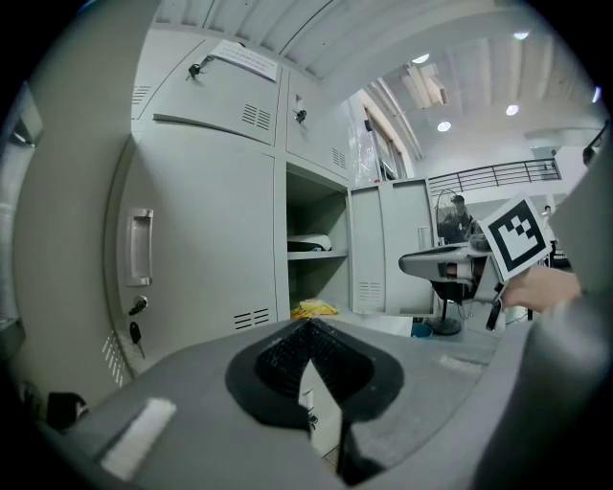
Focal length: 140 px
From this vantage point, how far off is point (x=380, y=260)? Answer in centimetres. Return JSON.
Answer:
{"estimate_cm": 41.6}
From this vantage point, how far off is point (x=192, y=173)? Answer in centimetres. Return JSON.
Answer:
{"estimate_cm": 18.2}
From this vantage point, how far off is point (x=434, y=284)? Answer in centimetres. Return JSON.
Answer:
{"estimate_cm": 16.7}
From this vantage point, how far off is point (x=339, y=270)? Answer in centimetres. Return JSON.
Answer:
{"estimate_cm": 55.3}
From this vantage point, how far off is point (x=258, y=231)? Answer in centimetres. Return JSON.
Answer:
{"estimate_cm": 25.7}
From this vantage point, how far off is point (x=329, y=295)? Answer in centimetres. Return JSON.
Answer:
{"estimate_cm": 58.8}
